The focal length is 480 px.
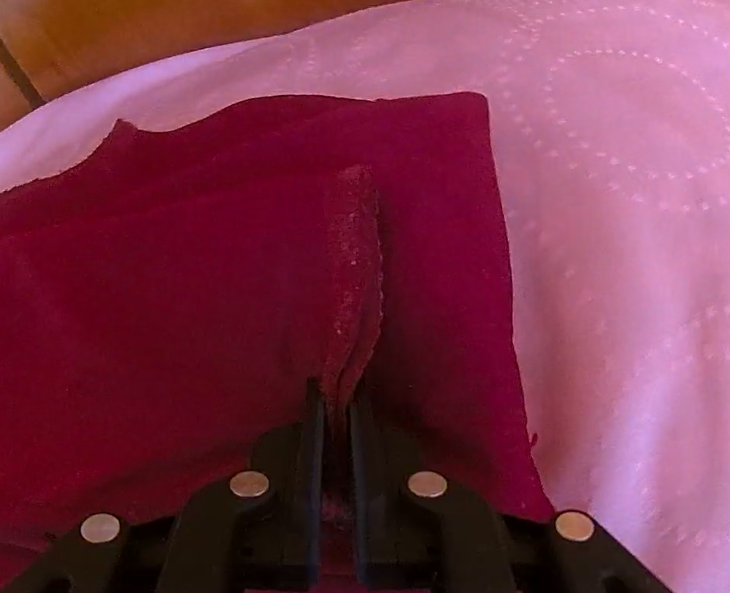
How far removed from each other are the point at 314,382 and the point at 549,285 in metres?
0.079

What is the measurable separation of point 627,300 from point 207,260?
127 millimetres

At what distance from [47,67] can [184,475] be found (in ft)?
1.209

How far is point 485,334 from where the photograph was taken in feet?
0.382

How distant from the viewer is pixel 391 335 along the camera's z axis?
0.387 feet

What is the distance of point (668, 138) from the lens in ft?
0.527

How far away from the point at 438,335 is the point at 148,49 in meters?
0.337

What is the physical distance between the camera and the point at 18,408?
0.119 m

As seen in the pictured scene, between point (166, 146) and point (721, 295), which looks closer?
point (721, 295)

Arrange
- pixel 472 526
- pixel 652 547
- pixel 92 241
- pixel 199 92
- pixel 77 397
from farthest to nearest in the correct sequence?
pixel 199 92 → pixel 92 241 → pixel 77 397 → pixel 652 547 → pixel 472 526

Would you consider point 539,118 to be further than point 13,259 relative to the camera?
Yes

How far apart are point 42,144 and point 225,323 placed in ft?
0.922

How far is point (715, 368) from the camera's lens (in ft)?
0.366

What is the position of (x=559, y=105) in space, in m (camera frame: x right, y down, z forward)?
(0.085, -0.080, 0.181)

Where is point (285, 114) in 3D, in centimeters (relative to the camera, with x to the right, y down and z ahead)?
(-3.0, -7.0, 17.4)

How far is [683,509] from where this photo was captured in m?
0.094

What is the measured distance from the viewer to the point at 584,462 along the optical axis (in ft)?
0.358

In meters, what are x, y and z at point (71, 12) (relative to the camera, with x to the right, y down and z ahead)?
(-0.221, -0.217, 0.265)

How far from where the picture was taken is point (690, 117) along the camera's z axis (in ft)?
0.543

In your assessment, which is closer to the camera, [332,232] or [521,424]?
[521,424]

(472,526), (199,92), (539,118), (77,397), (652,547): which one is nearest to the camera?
(472,526)

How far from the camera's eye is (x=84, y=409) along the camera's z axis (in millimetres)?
117

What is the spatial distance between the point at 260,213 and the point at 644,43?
0.226 metres
